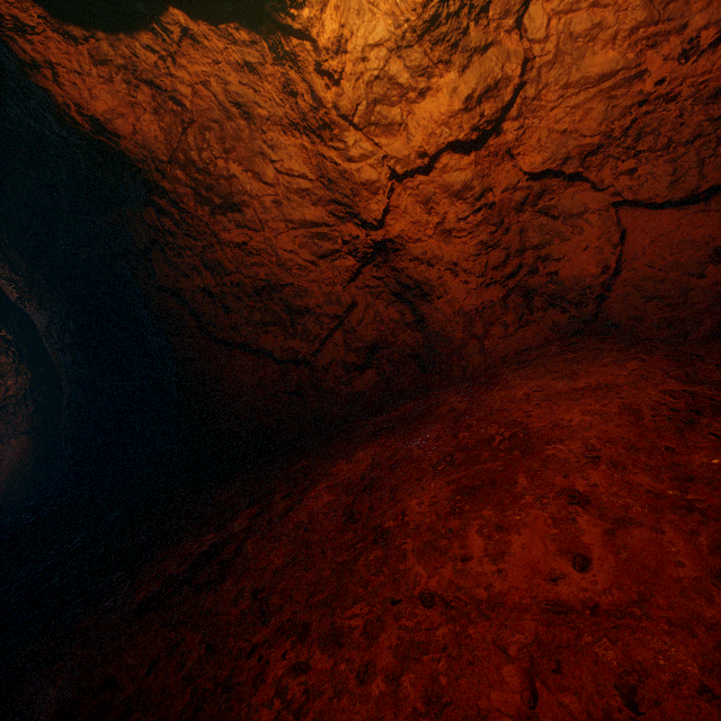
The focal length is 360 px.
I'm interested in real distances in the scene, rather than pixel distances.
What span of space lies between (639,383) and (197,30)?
4.62 m

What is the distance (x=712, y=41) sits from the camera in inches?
110

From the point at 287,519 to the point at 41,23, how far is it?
15.0 ft

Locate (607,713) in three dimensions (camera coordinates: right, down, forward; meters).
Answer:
(0.69, 0.98, 1.00)

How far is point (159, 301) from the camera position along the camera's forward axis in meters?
4.84

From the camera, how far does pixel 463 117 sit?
333 cm

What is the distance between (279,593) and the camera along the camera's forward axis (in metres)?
1.89

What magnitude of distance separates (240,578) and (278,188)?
3833mm

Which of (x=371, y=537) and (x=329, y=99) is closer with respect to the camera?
(x=371, y=537)

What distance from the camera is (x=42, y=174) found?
4.67 metres

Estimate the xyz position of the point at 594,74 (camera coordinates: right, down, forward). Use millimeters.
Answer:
(2024, -2472, 3121)

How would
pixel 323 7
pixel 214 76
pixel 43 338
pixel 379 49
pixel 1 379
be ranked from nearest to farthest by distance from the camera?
1. pixel 323 7
2. pixel 379 49
3. pixel 214 76
4. pixel 43 338
5. pixel 1 379

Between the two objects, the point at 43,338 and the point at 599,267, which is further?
the point at 43,338

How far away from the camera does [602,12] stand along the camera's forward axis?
293cm

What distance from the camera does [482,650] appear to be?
1.28 metres

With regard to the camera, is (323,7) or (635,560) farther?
(323,7)

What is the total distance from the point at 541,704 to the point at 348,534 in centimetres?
128

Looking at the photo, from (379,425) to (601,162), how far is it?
3.28m

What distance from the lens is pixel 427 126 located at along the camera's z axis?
3430mm

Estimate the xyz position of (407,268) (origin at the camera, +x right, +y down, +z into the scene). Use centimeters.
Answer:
(53, -104, 407)

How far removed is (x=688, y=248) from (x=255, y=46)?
4216 mm

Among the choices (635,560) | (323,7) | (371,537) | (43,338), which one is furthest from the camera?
(43,338)

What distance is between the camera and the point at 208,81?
11.7 feet
